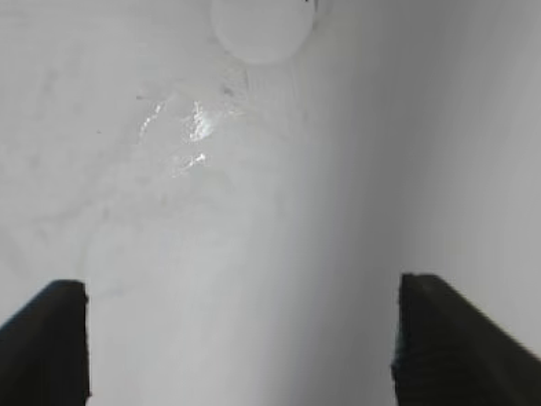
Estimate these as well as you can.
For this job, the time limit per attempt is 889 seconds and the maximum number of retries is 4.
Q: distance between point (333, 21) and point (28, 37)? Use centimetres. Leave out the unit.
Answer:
11.9
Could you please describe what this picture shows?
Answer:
The picture shows a pale, slightly marked surface with shiny reflections, a round whitish object at the top edge, a soft grey shadow-like band on the right, and two dark gripper fingers in the lower corners.
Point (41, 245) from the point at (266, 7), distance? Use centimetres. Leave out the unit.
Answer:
13.8
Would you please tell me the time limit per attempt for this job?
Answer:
The time limit per attempt is 889 seconds.
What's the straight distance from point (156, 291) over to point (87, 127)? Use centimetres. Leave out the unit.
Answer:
7.7
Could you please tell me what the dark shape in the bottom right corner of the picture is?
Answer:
It appears to be one of the gripper's fingers.
